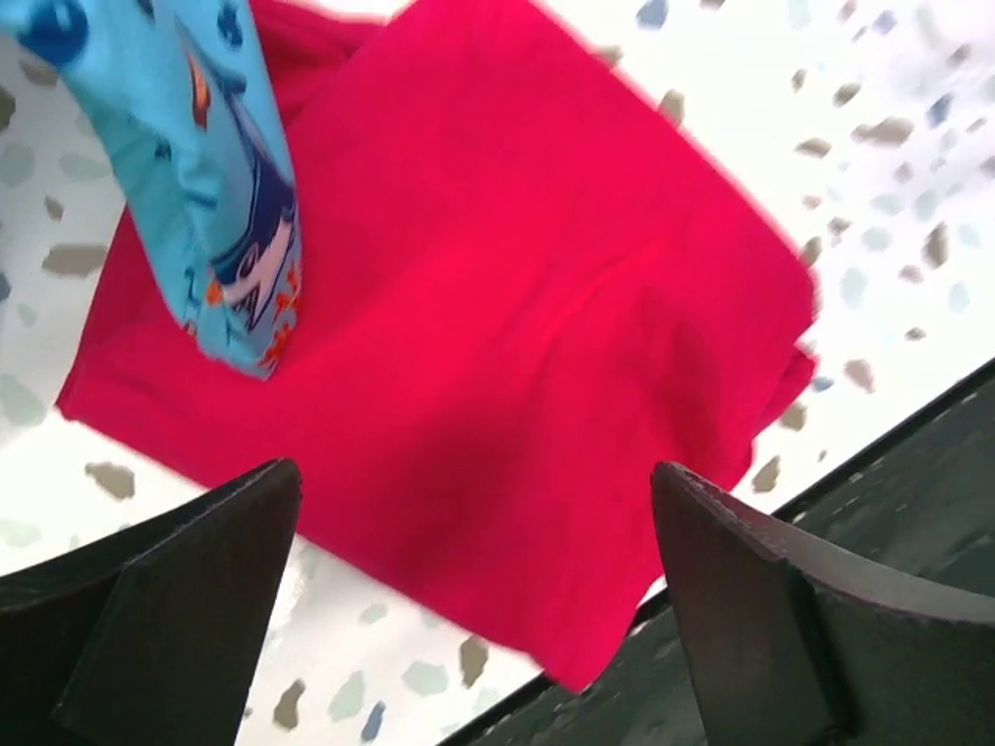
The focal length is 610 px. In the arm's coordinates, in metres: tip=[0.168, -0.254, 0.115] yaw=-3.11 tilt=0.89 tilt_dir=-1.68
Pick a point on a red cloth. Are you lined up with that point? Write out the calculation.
Red cloth: at (551, 310)
Where the gripper would land if it went straight down: (445, 450)
Gap right in the image ≈ 0.041 m
Gap up in the image ≈ 0.054 m
Image right, in the arm's axes = (cos(yaw), sin(yaw)) = (cos(-3.11), sin(-3.11)) = (-1.000, -0.032)
Image up, in the arm's axes = (-sin(yaw), cos(yaw)) = (0.032, -1.000)
Move = gap right × image right + gap up × image up = 0.041 × (-1.000, -0.032) + 0.054 × (0.032, -1.000) = (-0.039, -0.055) m
New position = tip + move = (0.168, -0.254) + (-0.039, -0.055) = (0.129, -0.309) m
Length of the move = √((-0.039)² + (-0.055)²) = 0.067 m
Lined up (within 0.02 m)? 0.067 ≥ 0.02, so no
